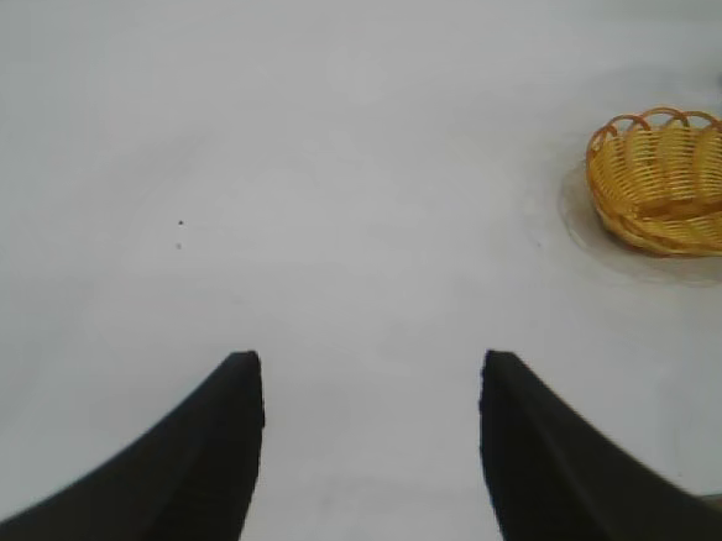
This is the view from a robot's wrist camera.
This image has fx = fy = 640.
The spot at pixel (366, 22) is at a depth of 558 mm.
In this photo, of the spot at pixel (638, 162) and the spot at pixel (111, 15), the more distant one is the spot at pixel (111, 15).
The camera is separated from the spot at pixel (67, 201) by 426 mm.
The picture puts the spot at pixel (343, 330) at a depth of 386 mm.
Relative to the camera, the spot at pixel (545, 41) is deeper than the spot at pixel (79, 234) by 149 mm.
